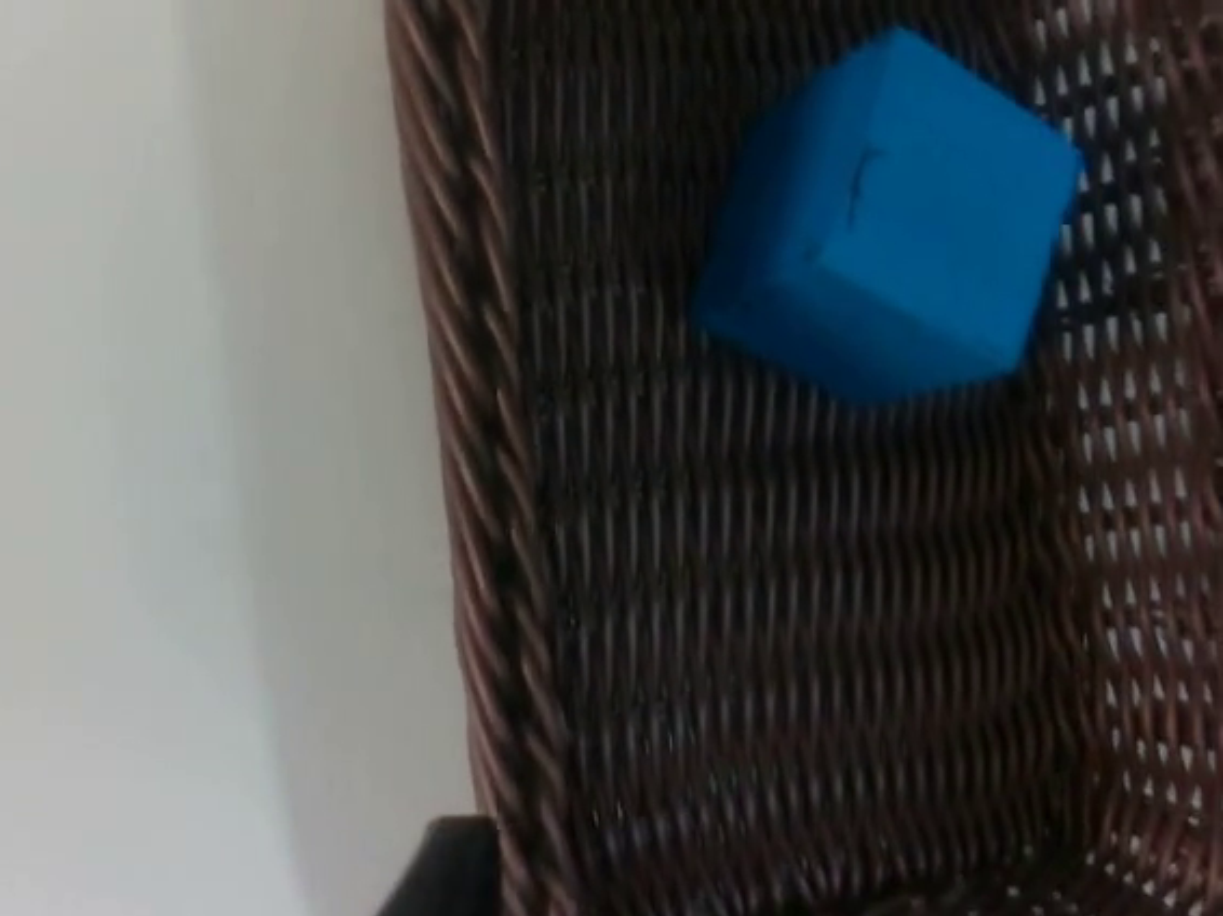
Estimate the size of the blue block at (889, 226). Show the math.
Actual size ~ 7.3 cm
Edges: (832, 393), (949, 56)
Apparent size = sqrt((949 - 832)**2 + (393 - 56)**2) = 357 px
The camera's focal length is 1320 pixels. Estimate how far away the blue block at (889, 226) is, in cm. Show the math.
Depth = focal length * actual size / apparent size = 1320 * 7.3 / 357 = 27.0 cm
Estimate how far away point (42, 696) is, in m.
0.26
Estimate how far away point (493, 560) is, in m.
0.22
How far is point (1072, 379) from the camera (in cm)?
31.9
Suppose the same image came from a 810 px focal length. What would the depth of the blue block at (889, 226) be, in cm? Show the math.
Depth = focal length * actual size / apparent size = 810 * 7.3 / 357 = 16.6 cm
